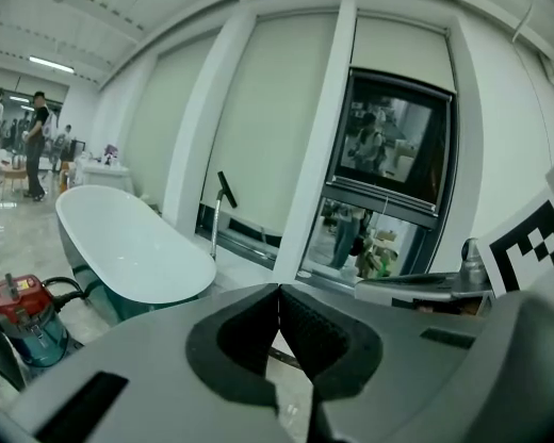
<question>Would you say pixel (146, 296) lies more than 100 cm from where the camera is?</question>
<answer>No</answer>
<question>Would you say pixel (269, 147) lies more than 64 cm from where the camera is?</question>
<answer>Yes</answer>
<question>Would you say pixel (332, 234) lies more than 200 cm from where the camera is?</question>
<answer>No</answer>
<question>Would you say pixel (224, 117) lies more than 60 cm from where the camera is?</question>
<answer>Yes</answer>
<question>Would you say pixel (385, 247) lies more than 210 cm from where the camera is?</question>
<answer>No</answer>
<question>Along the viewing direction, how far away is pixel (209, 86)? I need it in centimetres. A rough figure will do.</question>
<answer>87 cm from the camera.</answer>
